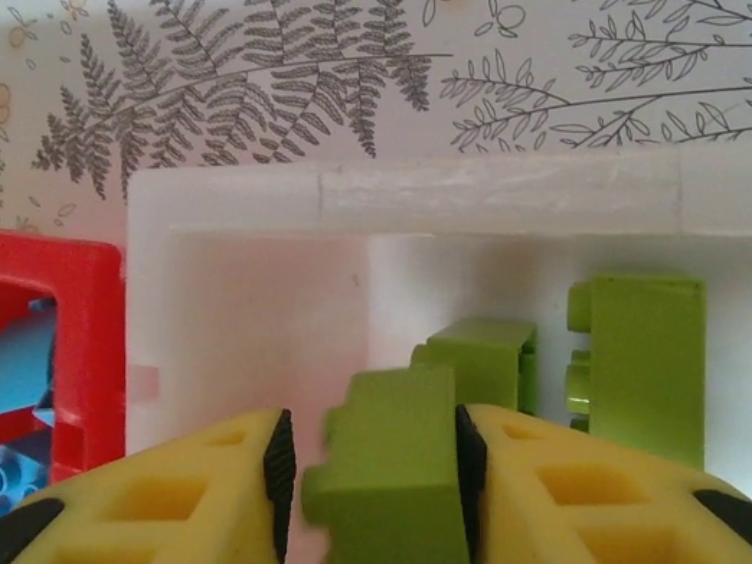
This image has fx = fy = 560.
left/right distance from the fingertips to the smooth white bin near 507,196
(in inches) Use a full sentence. The lateral move that lines the hand up with the smooth white bin near 507,196 is 0.6 in to the right.
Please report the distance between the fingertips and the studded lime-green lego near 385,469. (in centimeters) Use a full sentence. Measured at the fingertips, my distance to the studded lime-green lego near 385,469 is 1.4 cm.
